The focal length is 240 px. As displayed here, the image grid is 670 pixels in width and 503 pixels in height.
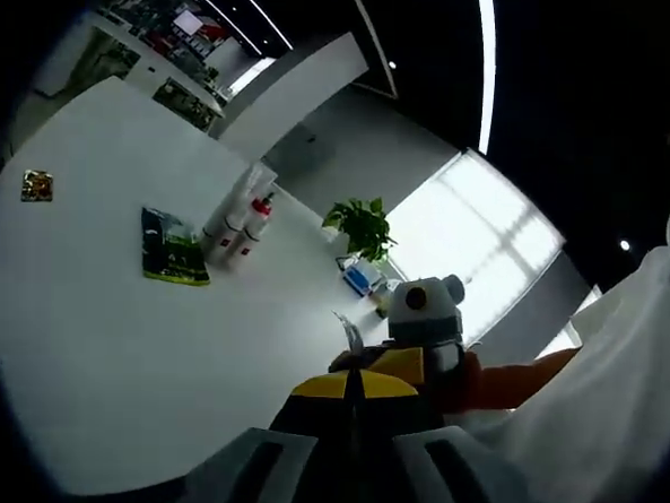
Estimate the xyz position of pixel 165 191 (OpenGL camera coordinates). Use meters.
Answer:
(-0.340, 0.122, -0.379)

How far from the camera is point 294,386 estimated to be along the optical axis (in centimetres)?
30.9

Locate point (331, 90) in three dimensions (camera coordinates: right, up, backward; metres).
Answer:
(-0.076, 1.979, -2.466)

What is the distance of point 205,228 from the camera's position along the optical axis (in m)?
0.365

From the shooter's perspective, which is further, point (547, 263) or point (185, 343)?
point (547, 263)

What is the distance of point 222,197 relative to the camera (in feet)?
1.973

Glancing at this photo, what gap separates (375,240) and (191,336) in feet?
3.575

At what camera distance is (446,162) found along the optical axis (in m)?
2.527

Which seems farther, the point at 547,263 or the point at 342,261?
the point at 547,263

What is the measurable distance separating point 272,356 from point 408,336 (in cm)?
21.3

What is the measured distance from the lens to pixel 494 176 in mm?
2286

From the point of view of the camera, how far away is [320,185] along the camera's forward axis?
299.8 centimetres

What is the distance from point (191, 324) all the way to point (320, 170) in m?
3.033

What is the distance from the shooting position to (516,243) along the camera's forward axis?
2060 mm

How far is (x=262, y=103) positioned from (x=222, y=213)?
8.028 feet

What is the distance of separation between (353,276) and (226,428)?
87.3cm

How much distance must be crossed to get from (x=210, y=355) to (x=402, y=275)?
2.402 metres

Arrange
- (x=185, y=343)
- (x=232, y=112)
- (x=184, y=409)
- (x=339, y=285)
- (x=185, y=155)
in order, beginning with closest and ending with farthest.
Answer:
(x=184, y=409)
(x=185, y=343)
(x=185, y=155)
(x=339, y=285)
(x=232, y=112)

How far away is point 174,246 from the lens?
1.017ft

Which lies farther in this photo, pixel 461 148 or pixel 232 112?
pixel 461 148

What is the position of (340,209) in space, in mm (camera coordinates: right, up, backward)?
(29, 224, -1269)

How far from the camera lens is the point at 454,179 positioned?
8.137 ft

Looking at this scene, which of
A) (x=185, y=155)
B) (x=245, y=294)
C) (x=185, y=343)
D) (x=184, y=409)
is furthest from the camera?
(x=185, y=155)
